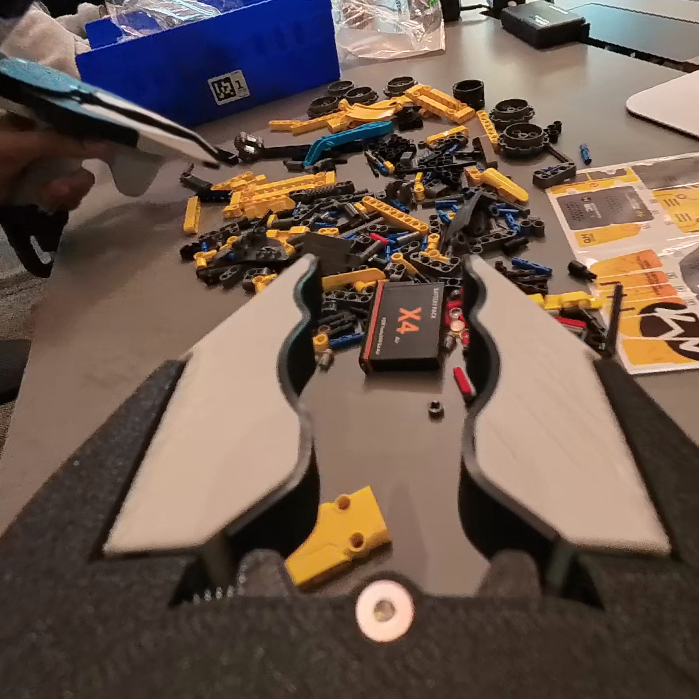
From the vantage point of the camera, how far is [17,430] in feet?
0.947

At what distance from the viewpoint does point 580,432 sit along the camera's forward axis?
0.077 meters

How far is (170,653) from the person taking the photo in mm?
54

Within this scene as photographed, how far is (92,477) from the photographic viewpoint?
0.254 feet

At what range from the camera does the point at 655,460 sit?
7.1cm

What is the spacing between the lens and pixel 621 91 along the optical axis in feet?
1.316

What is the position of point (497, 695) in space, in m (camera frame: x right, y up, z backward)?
(0.015, -0.033, -0.048)

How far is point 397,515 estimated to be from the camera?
19.8 centimetres

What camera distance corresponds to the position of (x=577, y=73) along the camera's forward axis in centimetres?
45.0

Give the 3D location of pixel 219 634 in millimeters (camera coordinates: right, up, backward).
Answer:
(-13, -29, -55)

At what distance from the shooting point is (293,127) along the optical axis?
19.21 inches
